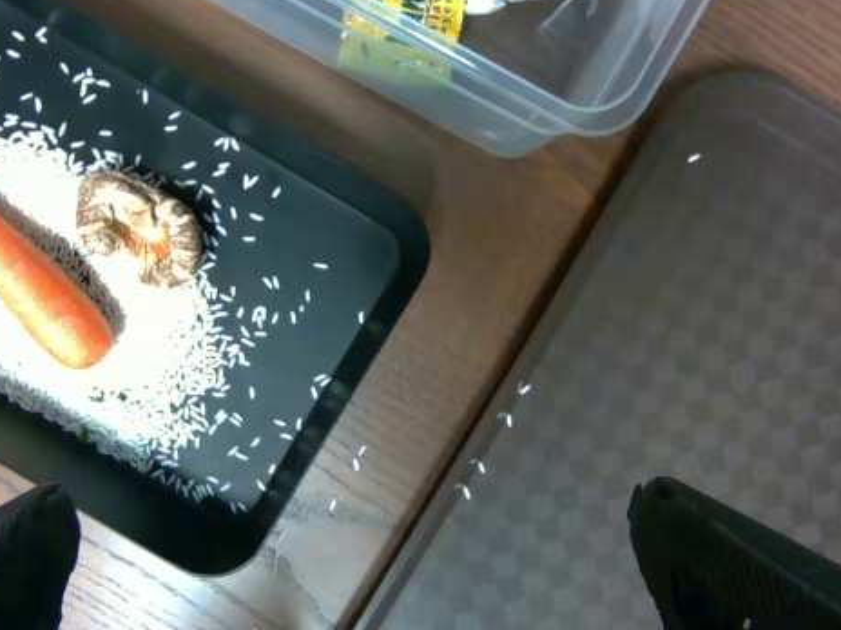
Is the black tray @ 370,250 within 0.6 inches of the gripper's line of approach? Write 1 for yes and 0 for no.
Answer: 0
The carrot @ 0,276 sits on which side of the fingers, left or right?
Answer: Left
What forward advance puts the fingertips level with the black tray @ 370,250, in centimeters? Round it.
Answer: Approx. 20 centimeters
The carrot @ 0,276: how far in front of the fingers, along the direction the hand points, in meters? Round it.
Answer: Approx. 0.17 meters
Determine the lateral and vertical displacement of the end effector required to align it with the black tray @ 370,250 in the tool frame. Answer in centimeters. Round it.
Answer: Right by 1 centimeter, down by 3 centimeters
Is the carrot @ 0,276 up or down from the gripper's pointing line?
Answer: Down
